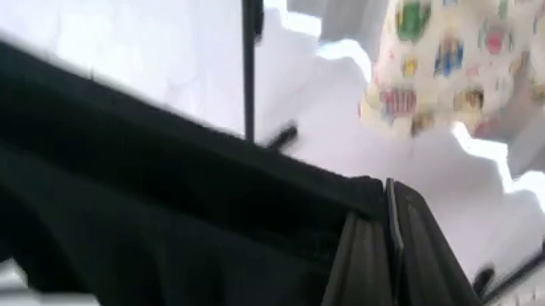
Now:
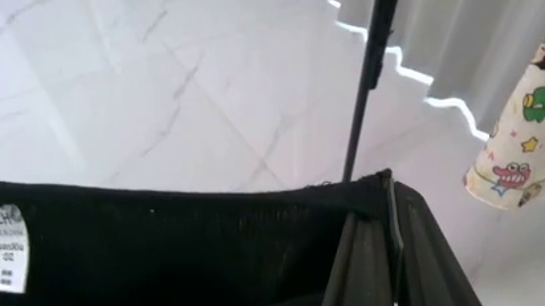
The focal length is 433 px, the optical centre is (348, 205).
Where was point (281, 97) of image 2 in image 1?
[163, 62]
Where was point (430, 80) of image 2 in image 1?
[318, 24]
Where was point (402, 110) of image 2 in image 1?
[297, 62]
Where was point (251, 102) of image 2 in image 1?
[128, 72]
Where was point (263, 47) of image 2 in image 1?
[131, 7]
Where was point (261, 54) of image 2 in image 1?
[131, 17]
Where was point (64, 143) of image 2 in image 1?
out of view
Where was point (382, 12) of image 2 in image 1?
out of view
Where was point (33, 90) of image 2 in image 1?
out of view
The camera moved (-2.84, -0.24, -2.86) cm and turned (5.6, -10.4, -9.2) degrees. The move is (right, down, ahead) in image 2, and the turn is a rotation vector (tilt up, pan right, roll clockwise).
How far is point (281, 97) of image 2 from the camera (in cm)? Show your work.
Match in image 1: (163, 62)
Lens distortion: small
Corrected for the turn = (163, 62) rotated by (-5.6, 10.4, 9.2) degrees = (273, 94)
Shift in x = 273 - 281 = -8 px, too small to triangulate
Estimated depth ≈ 152.8 cm
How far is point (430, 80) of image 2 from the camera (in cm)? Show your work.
Match in image 1: (318, 24)
Lens distortion: small
Corrected for the turn = (318, 24) rotated by (-5.6, 10.4, 9.2) degrees = (422, 74)
Shift in x = 422 - 430 = -8 px, too small to triangulate
Estimated depth ≈ 163.5 cm
